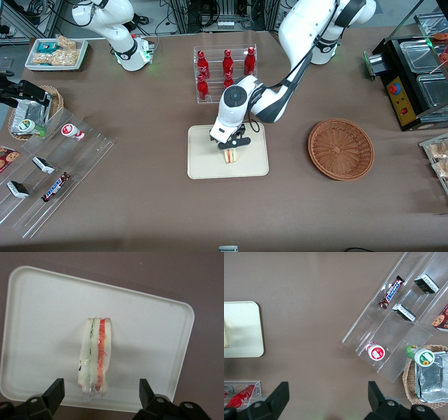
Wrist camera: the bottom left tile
Query: Which way is the tray seen at x=42, y=321, left or right of the gripper jaws?
A) right
B) left
Result: B) left
Query: How much farther forward along the tool axis is the tray seen at x=42, y=321 than the fingertips?
A) 0.118m
B) 0.063m
Result: A) 0.118m
